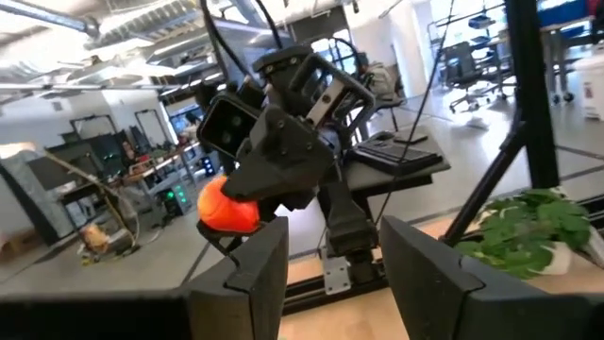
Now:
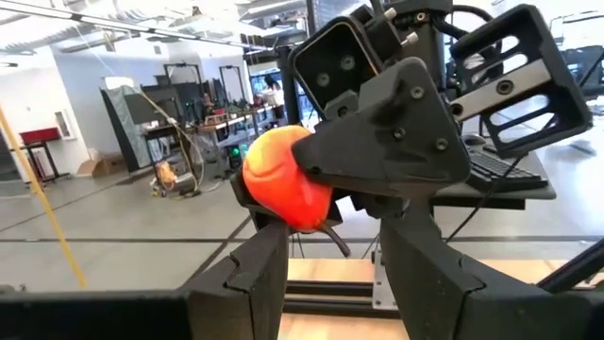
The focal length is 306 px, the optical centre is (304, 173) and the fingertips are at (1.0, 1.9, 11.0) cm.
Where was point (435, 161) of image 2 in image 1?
[312, 157]
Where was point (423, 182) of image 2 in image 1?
[310, 173]
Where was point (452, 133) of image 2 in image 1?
[313, 137]
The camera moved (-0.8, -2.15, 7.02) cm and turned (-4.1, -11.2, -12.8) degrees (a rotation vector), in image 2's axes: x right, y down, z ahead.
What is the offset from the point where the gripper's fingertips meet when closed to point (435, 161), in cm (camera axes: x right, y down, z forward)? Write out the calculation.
Same point in image 1: (312, 157)
Lens distortion: small
Without the rotation = (312, 157) rotated by (4.1, 11.2, 12.8) degrees = (379, 143)
Shift in x = 379 - 435 = -56 px
Pixels from centre = 379 - 304 = 75 px
Depth = (focal length * move right - pixels from centre * move ahead) / shift = (306 * (-0.8) - 75 * 7.02) / (-56) = (-244.8 - 526.5) / (-56) = -771.3 / (-56) = 13.8 cm
Right of the camera = (x - centre x) * depth / focal length = (435 - 304) * 13.8 / 306 = 5.9 cm
Down from the camera = (y - centre y) * depth / focal length = (161 - 173) * 13.8 / 306 = -0.5 cm
Offset = (right, down, depth) - fingertips = (5.9, -0.5, 13.8) - (1.0, 1.9, 11.0) = (4.9, -2.4, 2.8) cm
Is that point where the fingertips would close? no
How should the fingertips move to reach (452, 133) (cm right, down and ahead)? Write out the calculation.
Same point in image 1: (313, 137)
Lens distortion: small
Without the rotation = (313, 137) rotated by (4.1, 11.2, 12.8) degrees = (385, 123)
Shift in x = 385 - 452 = -67 px
Pixels from centre = 385 - 304 = 81 px
Depth = (focal length * move right - pixels from centre * move ahead) / shift = (306 * (-0.8) - 81 * 7.02) / (-67) = (-244.8 - 568.62) / (-67) = -813.42 / (-67) = 12.1 cm
Right of the camera = (x - centre x) * depth / focal length = (452 - 304) * 12.1 / 306 = 5.9 cm
Down from the camera = (y - centre y) * depth / focal length = (133 - 173) * 12.1 / 306 = -1.6 cm
Offset = (right, down, depth) - fingertips = (5.9, -1.6, 12.1) - (1.0, 1.9, 11.0) = (4.9, -3.5, 1.1) cm
Is that point where the fingertips would close? no
